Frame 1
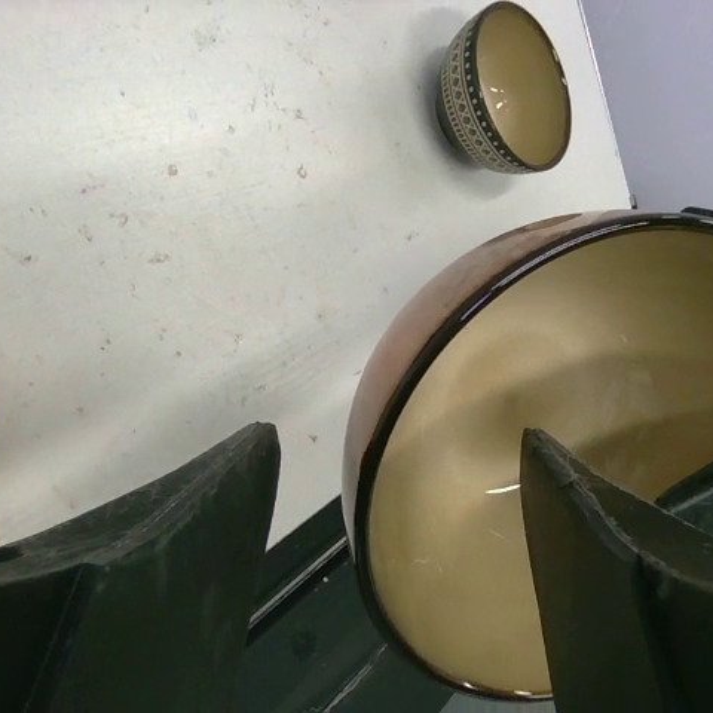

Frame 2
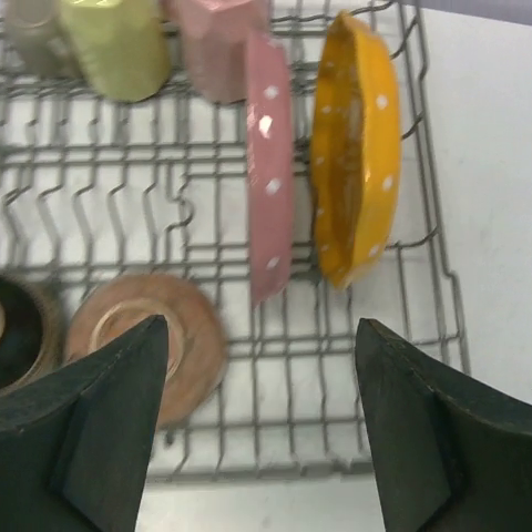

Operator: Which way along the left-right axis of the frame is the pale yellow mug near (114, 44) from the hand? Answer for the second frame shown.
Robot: Left
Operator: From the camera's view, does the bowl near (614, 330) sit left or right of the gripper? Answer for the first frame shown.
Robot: Right
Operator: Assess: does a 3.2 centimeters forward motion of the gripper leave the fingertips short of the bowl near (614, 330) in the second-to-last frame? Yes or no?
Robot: Yes
